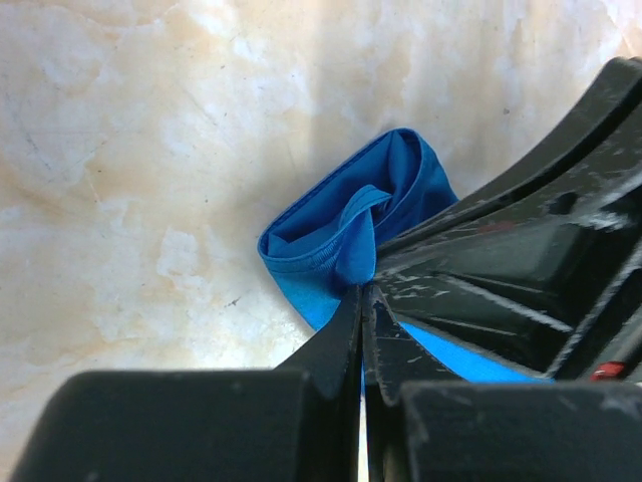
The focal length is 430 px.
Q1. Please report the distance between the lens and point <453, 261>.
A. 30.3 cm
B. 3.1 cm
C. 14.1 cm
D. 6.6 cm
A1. C

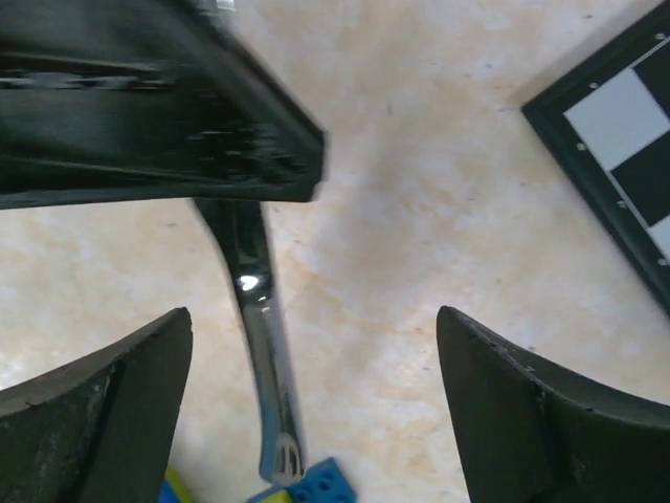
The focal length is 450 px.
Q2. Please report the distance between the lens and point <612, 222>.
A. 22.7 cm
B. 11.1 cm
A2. A

